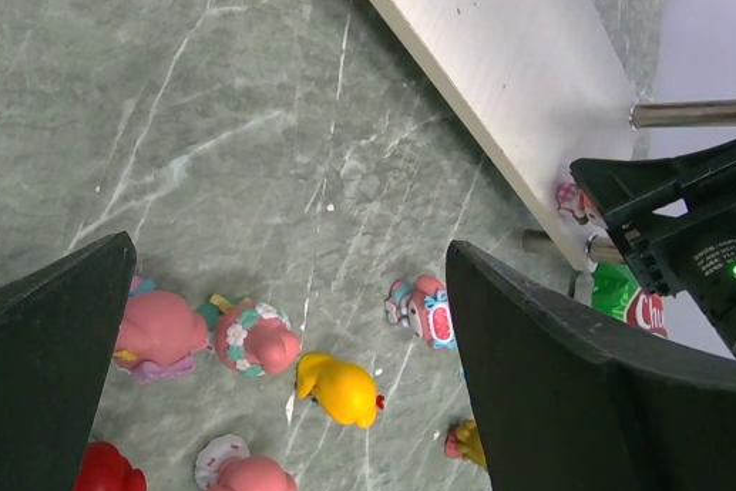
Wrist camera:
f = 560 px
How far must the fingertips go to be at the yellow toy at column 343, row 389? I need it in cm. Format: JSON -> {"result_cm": 23}
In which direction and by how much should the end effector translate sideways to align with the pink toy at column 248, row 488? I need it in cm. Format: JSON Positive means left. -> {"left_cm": 3}
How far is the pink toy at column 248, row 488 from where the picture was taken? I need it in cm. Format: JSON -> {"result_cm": 30}
